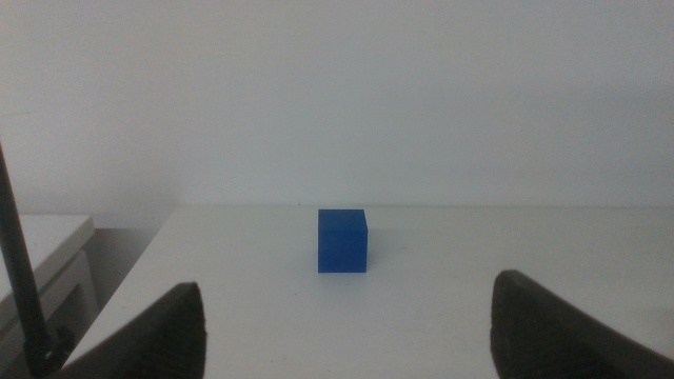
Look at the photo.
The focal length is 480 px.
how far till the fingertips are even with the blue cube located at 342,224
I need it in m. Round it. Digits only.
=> 0.34
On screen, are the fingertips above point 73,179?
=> no
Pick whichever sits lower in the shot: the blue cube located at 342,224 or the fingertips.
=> the fingertips
